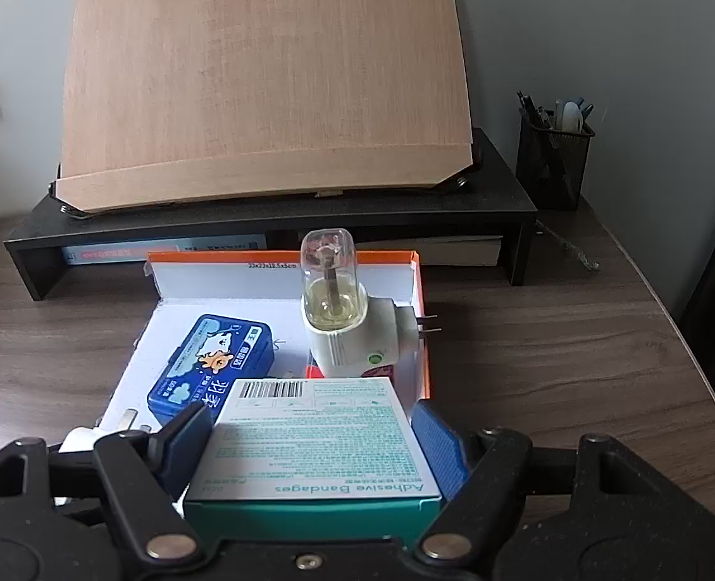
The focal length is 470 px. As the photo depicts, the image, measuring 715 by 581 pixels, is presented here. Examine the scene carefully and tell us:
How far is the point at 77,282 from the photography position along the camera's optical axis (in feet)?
1.436

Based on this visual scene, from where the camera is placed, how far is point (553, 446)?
11.16 inches

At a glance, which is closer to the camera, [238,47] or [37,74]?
[238,47]

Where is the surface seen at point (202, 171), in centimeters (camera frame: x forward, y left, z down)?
(37.6, 12.9, -10.1)

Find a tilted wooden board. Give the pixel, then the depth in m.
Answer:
(262,75), 0.384 m

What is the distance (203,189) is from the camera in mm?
378

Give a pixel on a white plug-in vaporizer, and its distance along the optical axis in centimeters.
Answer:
(345, 328), 26.1 centimeters

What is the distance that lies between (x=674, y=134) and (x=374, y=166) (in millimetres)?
484

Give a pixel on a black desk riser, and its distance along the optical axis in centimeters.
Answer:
[497, 221], 37.1 centimeters

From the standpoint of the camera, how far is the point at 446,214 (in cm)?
36.6

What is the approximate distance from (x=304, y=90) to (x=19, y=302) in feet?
1.213

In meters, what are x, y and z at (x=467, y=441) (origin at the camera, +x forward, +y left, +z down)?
(0.099, -0.025, 0.033)

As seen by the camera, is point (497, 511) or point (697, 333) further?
point (697, 333)

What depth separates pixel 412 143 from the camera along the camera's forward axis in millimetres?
390

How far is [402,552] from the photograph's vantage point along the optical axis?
5.7 centimetres

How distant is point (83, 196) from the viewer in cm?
37.8

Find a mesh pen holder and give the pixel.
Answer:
(557, 157)

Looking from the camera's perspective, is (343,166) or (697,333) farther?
(697,333)

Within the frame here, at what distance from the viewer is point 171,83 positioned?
0.384 metres

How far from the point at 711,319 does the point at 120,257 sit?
0.876m
